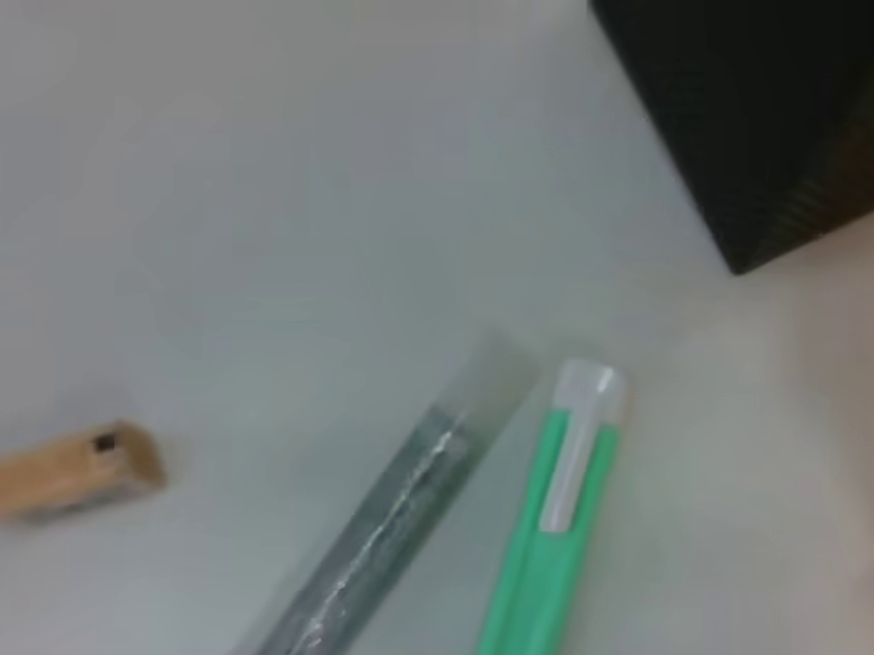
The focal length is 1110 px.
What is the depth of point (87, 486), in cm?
21.9
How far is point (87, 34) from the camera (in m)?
0.251
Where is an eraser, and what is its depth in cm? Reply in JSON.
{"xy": [65, 471], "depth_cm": 22.0}
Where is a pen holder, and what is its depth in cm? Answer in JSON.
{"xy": [801, 95], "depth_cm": 17.5}
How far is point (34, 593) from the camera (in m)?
0.238
